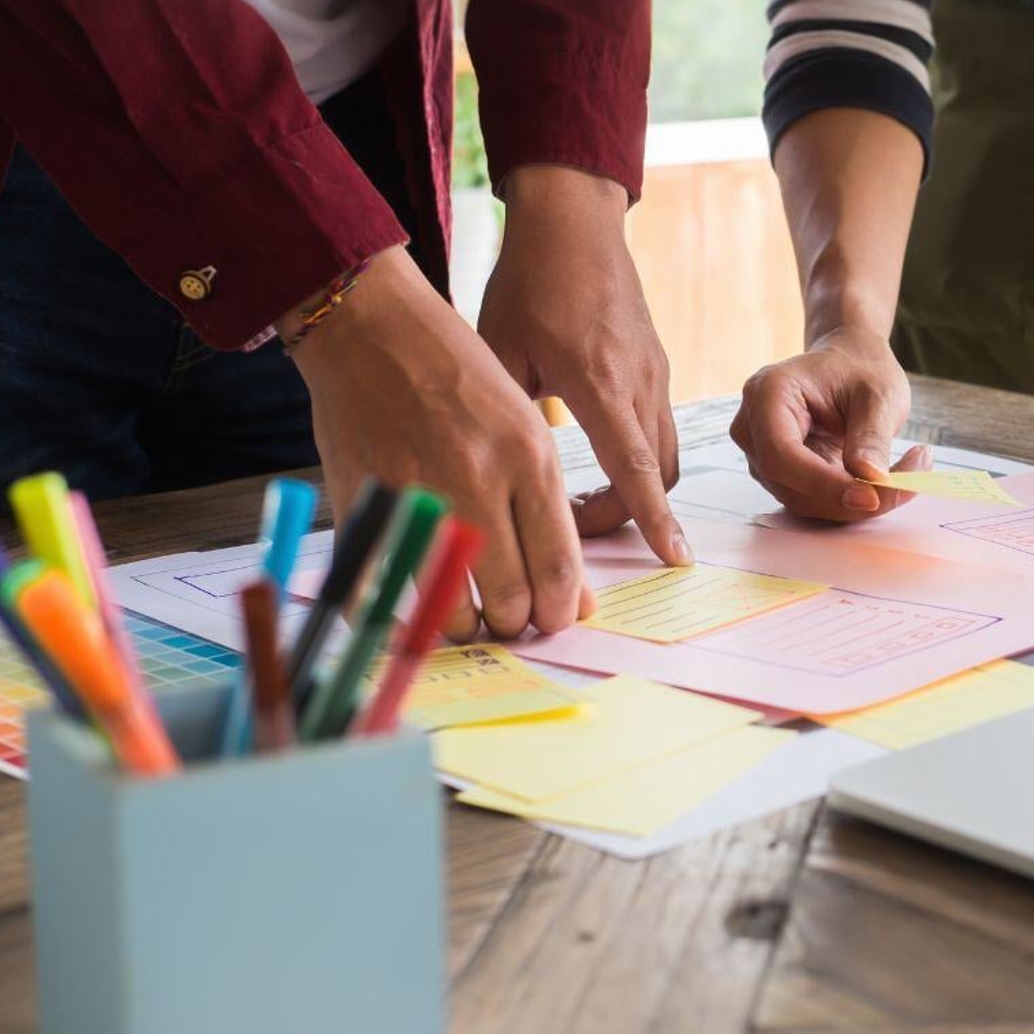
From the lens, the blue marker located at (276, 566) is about 27.2 in away.
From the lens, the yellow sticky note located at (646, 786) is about 34.1 in away.
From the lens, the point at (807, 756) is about 35.4 in away.
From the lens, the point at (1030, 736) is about 34.3 in away.
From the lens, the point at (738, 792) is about 34.1 in away.
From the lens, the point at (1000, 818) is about 32.0 in away.
